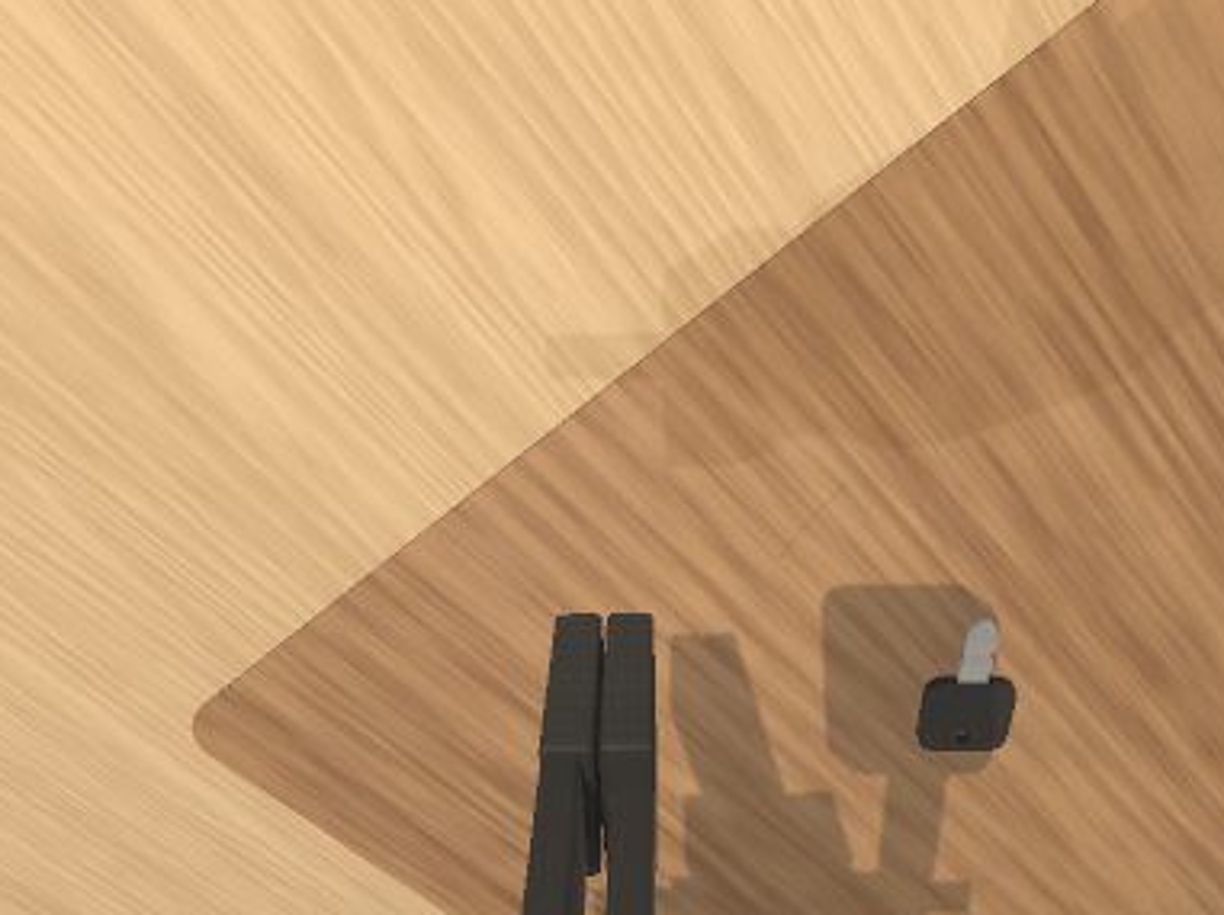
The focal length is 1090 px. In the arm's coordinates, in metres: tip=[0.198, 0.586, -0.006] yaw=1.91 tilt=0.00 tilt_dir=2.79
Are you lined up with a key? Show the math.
Key: at (968, 698)
Going straight down, the gripper lands at: (620, 448)
Error right in the image: about 0.089 m
Error up in the image: about -0.074 m
Image right, in the arm's axes = (cos(yaw), sin(yaw)) = (cos(1.91), sin(1.91)) = (-0.333, 0.943)
Image up, in the arm's axes = (-sin(yaw), cos(yaw)) = (-0.943, -0.333)
Move = error right * image right + error up * image up = 0.089 * (-0.333, 0.943) + (-0.074) * (-0.943, -0.333) = (0.040, 0.109) m
Goal = tip + move = (0.198, 0.586) + (0.040, 0.109) = (0.238, 0.695) m
Distance to move = sqrt(0.040^2 + 0.109^2) = 0.116 m
Lined up (within 0.02 m)? 0.116 >= 0.02, so no
